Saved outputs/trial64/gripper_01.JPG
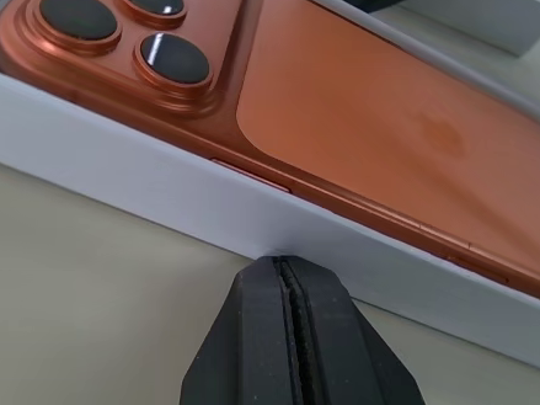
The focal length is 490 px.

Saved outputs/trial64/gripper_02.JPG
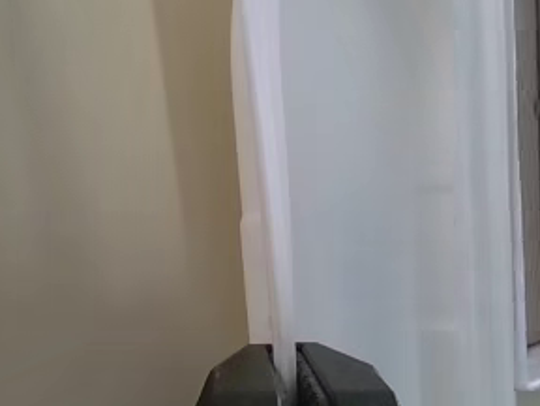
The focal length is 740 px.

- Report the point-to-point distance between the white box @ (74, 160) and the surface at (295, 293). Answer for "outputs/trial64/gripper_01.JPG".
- 1.8 inches
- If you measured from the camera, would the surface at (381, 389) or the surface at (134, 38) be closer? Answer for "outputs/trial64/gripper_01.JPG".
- the surface at (381, 389)
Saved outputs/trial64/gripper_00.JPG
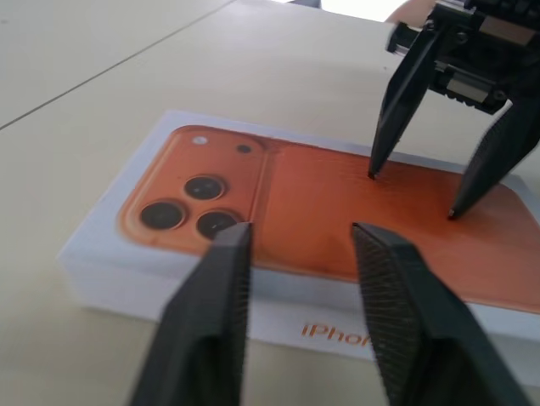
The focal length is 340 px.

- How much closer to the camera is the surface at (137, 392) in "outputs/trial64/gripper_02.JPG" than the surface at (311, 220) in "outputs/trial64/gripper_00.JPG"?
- 1.1 inches
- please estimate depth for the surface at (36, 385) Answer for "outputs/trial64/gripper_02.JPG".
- 3.3 inches
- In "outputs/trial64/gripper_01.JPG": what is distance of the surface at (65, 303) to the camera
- 3.2 inches
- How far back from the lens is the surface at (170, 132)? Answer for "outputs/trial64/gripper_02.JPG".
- 4.1 inches
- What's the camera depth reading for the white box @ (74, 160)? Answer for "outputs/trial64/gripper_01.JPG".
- 3.3 inches
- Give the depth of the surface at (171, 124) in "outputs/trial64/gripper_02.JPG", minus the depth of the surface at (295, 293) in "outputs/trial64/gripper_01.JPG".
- 1.2 inches
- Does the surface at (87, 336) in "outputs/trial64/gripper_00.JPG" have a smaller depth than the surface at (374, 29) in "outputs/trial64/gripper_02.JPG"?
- yes
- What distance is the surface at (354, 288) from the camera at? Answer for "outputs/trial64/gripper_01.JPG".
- 4.0 inches
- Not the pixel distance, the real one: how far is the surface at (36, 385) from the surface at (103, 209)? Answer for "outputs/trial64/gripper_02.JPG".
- 1.0 inches
